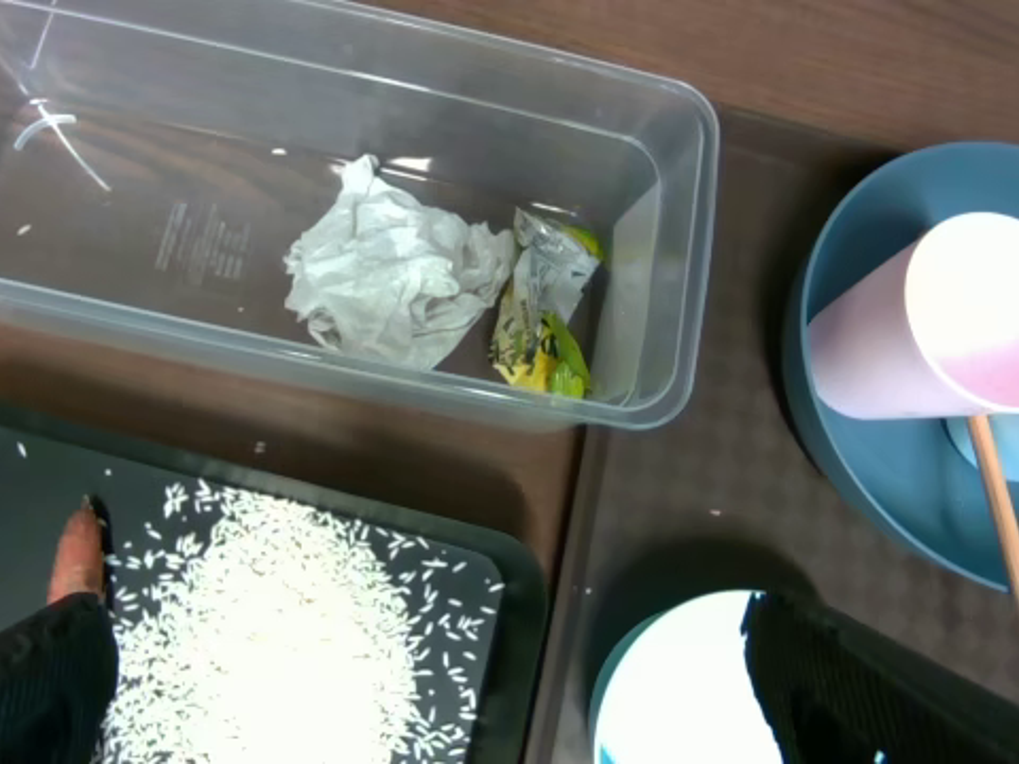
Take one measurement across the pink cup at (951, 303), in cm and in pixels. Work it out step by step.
Real span ≈ 7.4 cm
Edge pixels: (948, 218), (957, 415)
Apparent span = √((957 - 948)² + (415 - 218)²) = 197 px
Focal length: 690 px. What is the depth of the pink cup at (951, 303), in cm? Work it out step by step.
Distance from the camera = focal length × real span / apparent span = 690 × 7.4 / 197 = 25.9 cm
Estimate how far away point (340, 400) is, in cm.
31.7
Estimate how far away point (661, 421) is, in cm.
22.5
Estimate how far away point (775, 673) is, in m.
0.089
